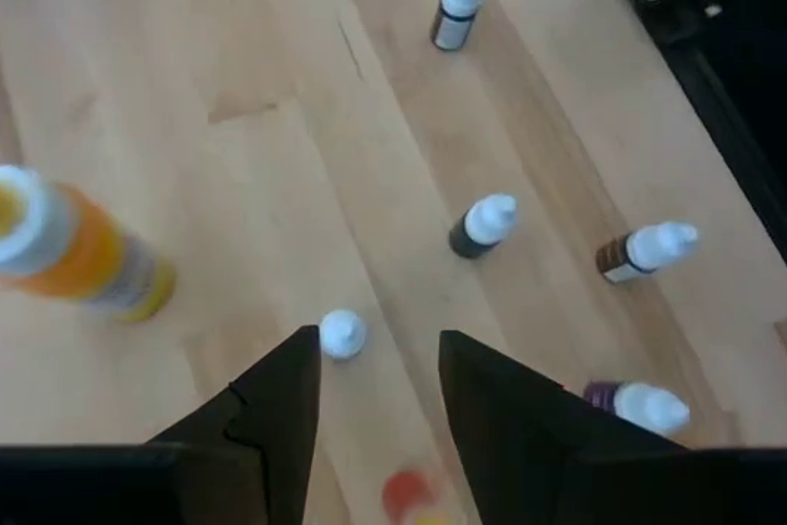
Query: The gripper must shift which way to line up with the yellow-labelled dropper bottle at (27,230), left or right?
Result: left
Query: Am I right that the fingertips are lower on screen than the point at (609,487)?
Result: no
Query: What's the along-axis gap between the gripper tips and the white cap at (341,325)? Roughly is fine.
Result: approximately 0.06 m
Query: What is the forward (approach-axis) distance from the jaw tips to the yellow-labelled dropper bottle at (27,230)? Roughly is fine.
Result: approximately 0.02 m
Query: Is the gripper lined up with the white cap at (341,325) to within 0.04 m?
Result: yes
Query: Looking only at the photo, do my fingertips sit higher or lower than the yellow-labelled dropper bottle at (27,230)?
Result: lower
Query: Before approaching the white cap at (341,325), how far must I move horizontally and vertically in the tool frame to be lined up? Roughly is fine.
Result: left 0.01 m, then down 0.03 m
